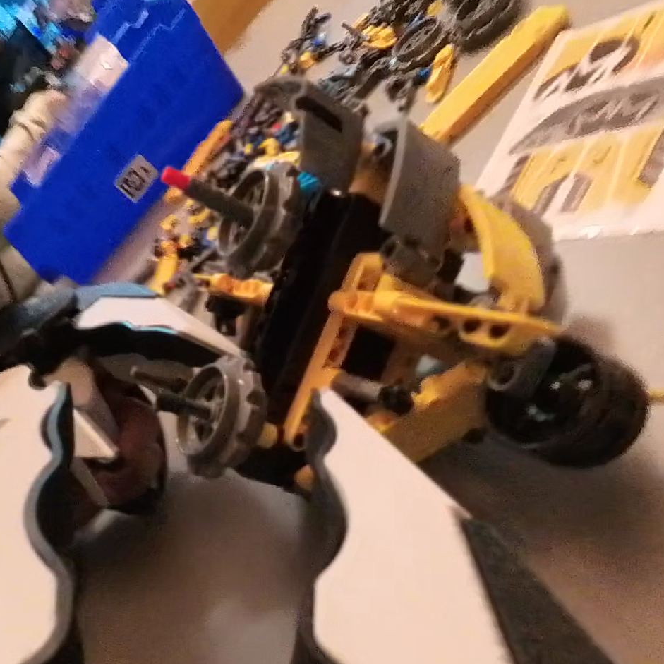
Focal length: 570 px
- What distance separates the surface at (63, 205) from the camera (millimetres)? Number only.
= 575
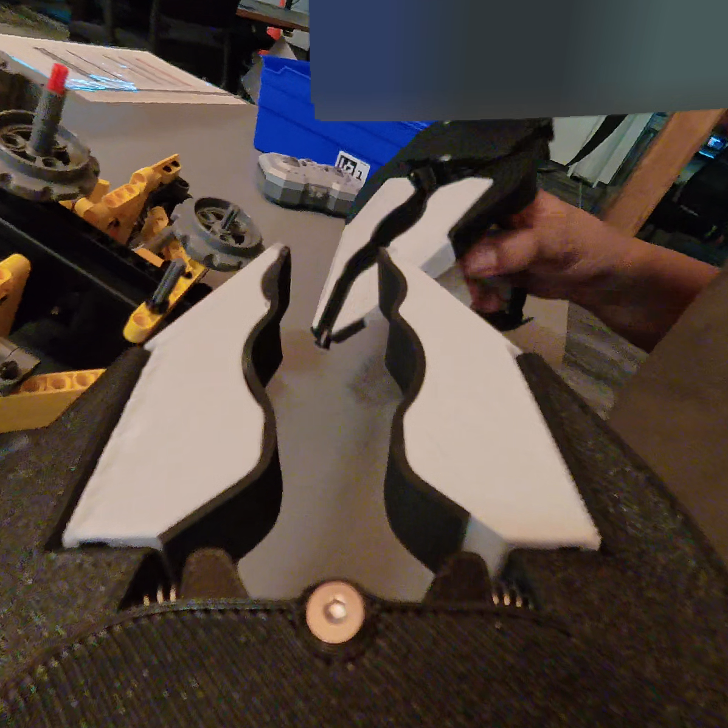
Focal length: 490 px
- What distance separates the surface at (446, 615) from the camera (millimetres)? Number only.
= 56
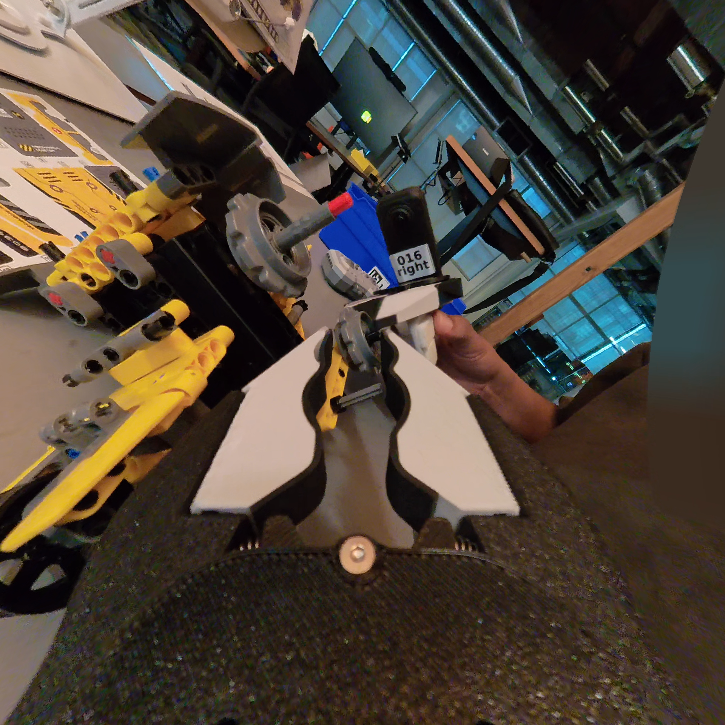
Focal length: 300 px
- What distance separates the surface at (425, 232) from the camera (millimetres)? Number only.
= 276
